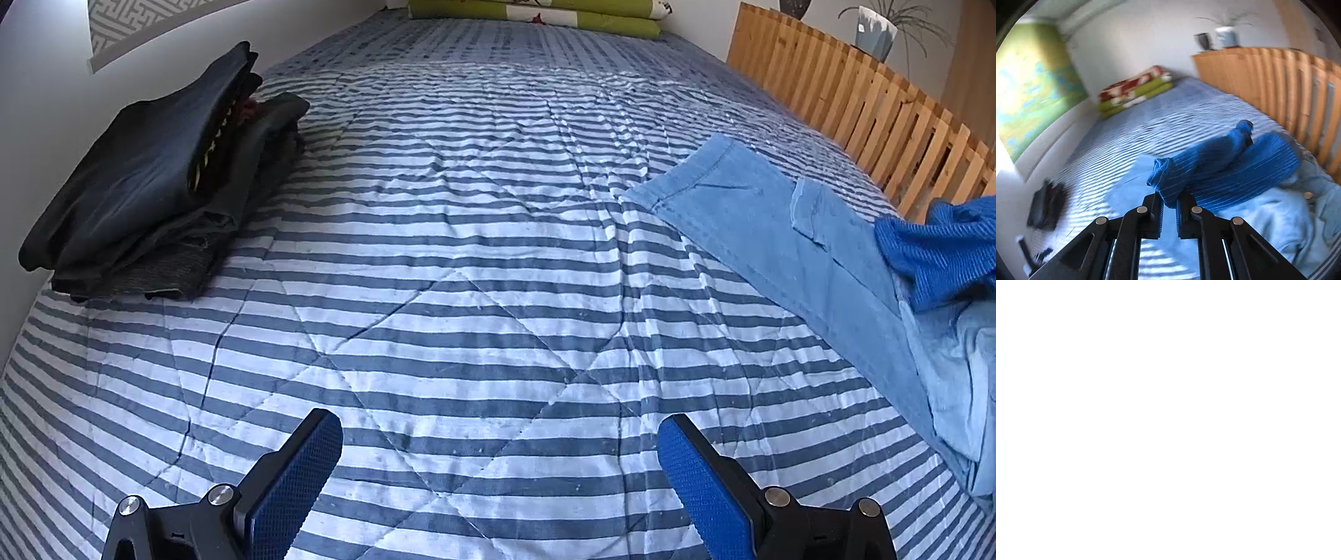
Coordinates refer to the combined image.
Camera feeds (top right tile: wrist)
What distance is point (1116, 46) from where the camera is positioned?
1.26 metres

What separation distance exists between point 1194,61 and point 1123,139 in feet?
3.25

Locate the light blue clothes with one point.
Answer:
[1265, 220]

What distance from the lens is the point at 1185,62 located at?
1.47 meters

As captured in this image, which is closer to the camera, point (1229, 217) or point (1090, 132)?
point (1229, 217)

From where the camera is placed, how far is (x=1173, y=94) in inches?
40.84

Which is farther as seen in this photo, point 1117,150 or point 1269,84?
point 1117,150

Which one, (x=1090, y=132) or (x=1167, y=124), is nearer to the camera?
(x=1167, y=124)

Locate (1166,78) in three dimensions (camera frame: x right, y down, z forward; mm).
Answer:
(-28, -718, 1209)

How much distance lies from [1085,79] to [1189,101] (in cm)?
164.1

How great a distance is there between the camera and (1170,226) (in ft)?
0.85

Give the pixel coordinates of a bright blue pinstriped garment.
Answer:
(1222, 170)

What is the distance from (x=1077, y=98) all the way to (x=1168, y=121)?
1376 mm

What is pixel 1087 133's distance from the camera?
127.7 cm

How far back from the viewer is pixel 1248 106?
1.602 ft

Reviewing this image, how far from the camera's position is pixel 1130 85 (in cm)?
122.5

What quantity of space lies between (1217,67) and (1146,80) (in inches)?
31.00

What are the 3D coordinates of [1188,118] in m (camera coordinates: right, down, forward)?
(0.086, -0.137, 0.588)

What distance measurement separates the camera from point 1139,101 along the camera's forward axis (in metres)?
1.31
